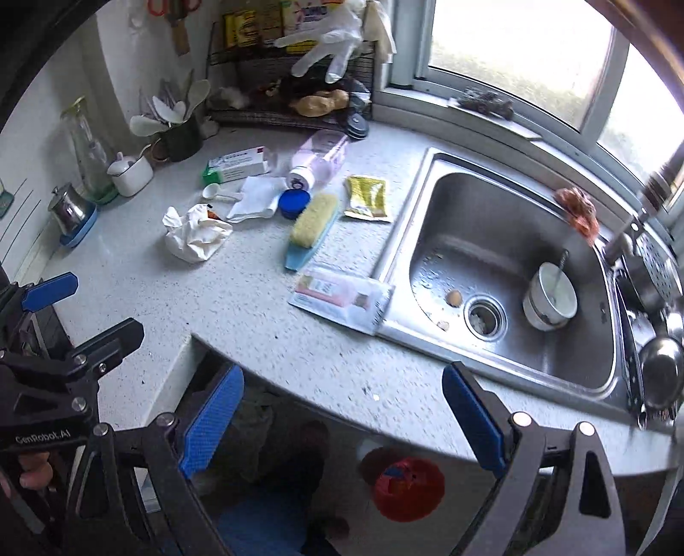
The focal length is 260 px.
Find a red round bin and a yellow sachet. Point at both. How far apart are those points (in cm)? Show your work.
Red round bin: pixel (408, 488), depth ≈ 70.9 cm
Yellow sachet: pixel (367, 198), depth ≈ 35.1 cm
Offset across the image ≈ 84.2 cm
Depth offset = 70.9 − 35.1 = 35.8 cm
Distance = √(offset across the image² + depth offset²) = √(84.2² + 35.8²) = 91.5 cm
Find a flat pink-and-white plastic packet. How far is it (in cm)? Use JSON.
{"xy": [342, 299], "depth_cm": 27.0}
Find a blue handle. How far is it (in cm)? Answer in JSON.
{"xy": [301, 256], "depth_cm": 29.3}
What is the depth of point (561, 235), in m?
0.41
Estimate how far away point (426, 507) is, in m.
0.57
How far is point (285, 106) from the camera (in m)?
0.44
